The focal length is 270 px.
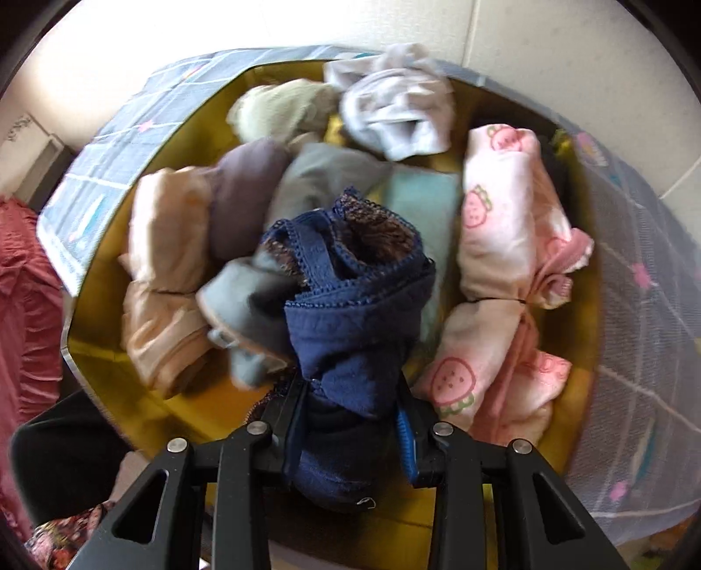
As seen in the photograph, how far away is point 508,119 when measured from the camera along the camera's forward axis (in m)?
0.150

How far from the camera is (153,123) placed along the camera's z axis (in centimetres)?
27.6

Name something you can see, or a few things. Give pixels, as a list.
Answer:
- yellow-lined bin [88,333]

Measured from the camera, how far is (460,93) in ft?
0.496

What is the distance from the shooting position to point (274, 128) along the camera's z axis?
156 mm

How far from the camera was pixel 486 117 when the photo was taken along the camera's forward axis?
0.157 meters

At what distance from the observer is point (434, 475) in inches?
2.49
